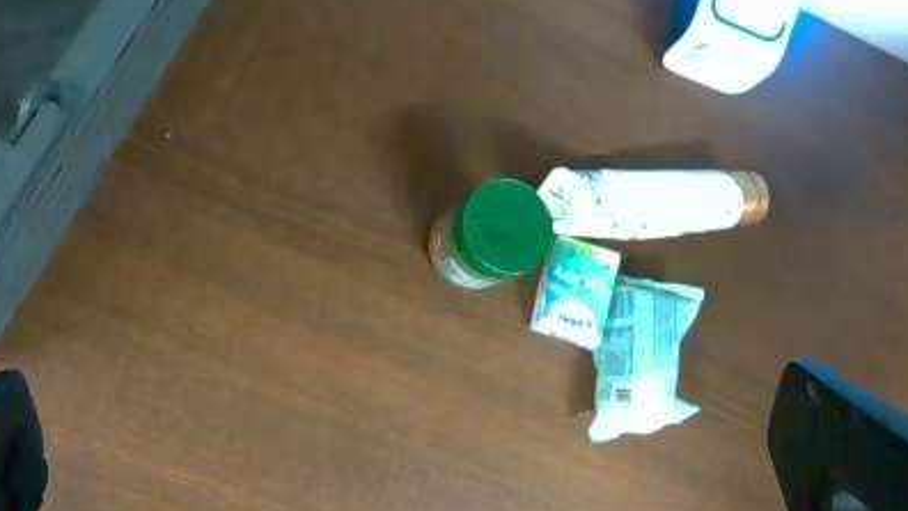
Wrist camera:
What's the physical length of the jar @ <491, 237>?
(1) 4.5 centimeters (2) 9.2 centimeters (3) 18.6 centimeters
2
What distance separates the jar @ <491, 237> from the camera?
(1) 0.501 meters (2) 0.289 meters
1
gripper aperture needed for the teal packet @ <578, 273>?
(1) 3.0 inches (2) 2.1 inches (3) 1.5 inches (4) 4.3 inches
2
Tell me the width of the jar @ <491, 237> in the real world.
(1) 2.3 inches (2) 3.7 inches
1
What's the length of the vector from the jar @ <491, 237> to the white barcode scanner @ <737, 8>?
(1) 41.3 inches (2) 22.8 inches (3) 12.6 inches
3
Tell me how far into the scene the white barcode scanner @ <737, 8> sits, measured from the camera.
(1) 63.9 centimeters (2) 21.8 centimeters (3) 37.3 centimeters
1
